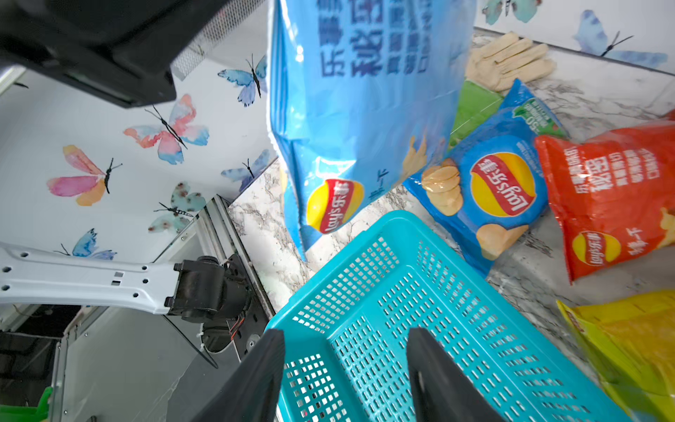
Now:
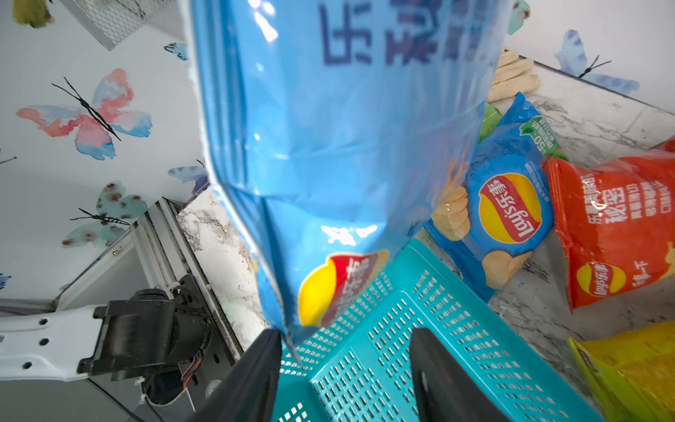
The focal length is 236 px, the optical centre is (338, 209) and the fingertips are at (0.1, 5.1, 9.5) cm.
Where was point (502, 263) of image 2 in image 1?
[496, 236]
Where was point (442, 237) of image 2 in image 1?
[439, 214]
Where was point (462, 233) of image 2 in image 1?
[456, 208]
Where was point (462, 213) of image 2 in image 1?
[455, 190]
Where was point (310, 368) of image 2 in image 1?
[327, 327]
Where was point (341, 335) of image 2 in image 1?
[353, 300]
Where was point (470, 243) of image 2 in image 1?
[464, 217]
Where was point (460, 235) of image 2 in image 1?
[454, 210]
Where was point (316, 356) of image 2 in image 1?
[331, 315]
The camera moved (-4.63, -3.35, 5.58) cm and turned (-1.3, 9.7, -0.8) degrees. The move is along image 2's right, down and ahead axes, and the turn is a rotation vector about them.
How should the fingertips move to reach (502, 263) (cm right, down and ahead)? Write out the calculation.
Same point in image 1: (496, 236)
Lens distortion: small
With the camera's turn undone = (496, 236) rotated by (1.3, -9.7, 0.8) degrees = (443, 230)
Parallax in x = 443 - 502 = -59 px
Pixels from centre = 443 - 338 = 105 px
Depth = (focal length × move right - pixels from centre × move ahead) / parallax = (236 × (-4.63) - 105 × 5.58) / (-59) = (-1092.68 - 585.9) / (-59) = -1678.58 / (-59) = 28.5 cm
Right of the camera ≈ 19.8 cm
Down from the camera ≈ 6.1 cm
From the fingertips = (right, down, depth) - fingertips = (19.8, 6.1, 28.5) - (0.1, 5.1, 9.5) = (19.7, 1.0, 19.0) cm
Between the fingers? no
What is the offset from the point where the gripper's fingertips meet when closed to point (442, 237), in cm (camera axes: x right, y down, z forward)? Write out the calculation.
Same point in image 1: (439, 214)
Lens distortion: small
With the camera's turn undone = (439, 214) rotated by (1.3, -9.7, 0.8) degrees = (394, 210)
Parallax in x = 394 - 442 = -48 px
Pixels from centre = 394 - 338 = 56 px
Depth = (focal length × move right - pixels from centre × move ahead) / parallax = (236 × (-4.63) - 56 × 5.58) / (-48) = (-1092.68 - 312.48) / (-48) = -1405.16 / (-48) = 29.3 cm
Right of the camera ≈ 12.7 cm
Down from the camera ≈ 3.2 cm
From the fingertips = (right, down, depth) - fingertips = (12.7, 3.2, 29.3) - (0.1, 5.1, 9.5) = (12.6, -1.9, 19.8) cm
Between the fingers? no
